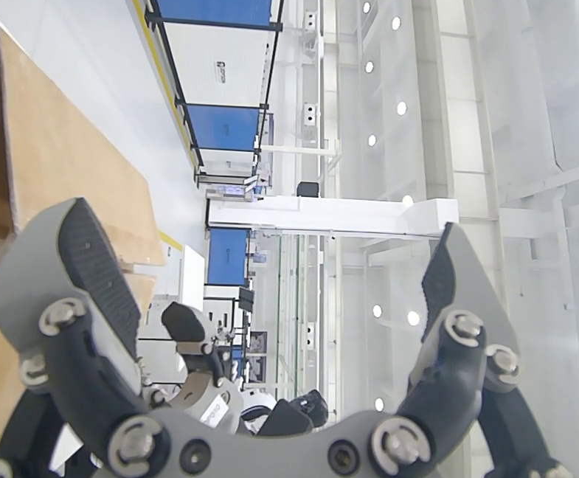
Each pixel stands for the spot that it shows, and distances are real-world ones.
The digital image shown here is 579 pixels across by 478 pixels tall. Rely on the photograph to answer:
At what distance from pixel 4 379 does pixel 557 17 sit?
5.409 meters

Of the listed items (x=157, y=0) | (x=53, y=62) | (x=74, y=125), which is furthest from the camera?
(x=157, y=0)

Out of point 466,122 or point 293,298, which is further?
point 293,298

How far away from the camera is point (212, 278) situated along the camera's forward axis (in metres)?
7.014

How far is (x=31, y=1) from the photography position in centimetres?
126.2

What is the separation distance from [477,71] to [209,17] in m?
3.931

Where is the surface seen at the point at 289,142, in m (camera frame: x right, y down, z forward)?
(0.012, -1.844, 6.642)

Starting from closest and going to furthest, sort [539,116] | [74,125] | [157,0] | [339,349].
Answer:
1. [74,125]
2. [157,0]
3. [539,116]
4. [339,349]

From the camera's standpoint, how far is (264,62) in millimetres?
3459

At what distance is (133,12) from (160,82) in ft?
3.230

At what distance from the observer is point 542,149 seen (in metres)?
4.126

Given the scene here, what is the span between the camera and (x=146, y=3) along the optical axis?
2.684 metres

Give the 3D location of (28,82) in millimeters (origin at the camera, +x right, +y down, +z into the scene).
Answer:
(-146, -87, 178)

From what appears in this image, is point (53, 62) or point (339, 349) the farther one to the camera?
point (339, 349)

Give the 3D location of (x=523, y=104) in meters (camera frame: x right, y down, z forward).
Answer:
(2.905, -1.669, 4.302)

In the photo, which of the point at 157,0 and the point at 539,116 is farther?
the point at 539,116

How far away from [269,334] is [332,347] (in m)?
1.240

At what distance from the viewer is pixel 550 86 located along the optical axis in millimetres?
3946

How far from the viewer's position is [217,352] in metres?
0.330

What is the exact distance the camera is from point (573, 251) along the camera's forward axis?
150.51 inches

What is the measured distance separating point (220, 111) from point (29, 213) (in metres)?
4.567

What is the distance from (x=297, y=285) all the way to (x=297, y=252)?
650 mm

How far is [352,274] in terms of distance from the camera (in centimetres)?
684.4
